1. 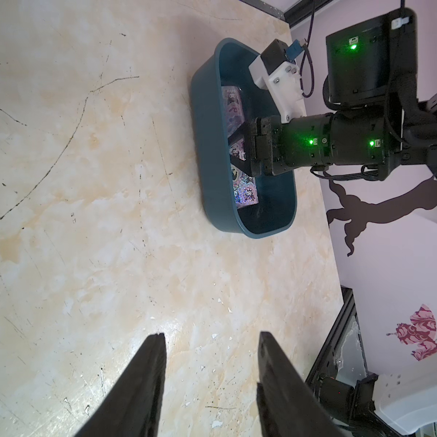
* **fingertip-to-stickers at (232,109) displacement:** right: 42 mm, up: 45 mm, forward: 352 mm
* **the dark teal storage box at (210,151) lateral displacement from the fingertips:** right: 5 mm
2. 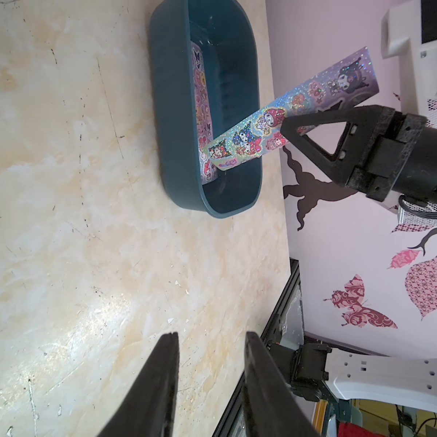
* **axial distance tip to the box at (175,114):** 202 mm
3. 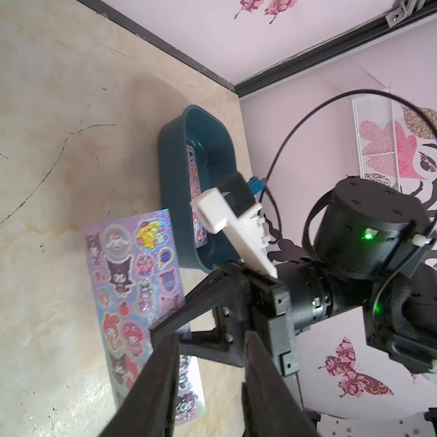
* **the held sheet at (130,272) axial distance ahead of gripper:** 85 mm
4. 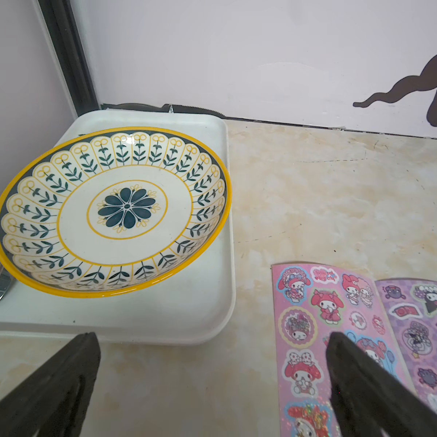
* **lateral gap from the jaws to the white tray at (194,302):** left: 8 mm
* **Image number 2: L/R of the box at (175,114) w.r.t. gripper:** left
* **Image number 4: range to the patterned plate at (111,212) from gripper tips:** 173 mm
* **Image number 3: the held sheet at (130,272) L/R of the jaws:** left
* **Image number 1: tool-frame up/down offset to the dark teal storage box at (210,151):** up: 10 mm
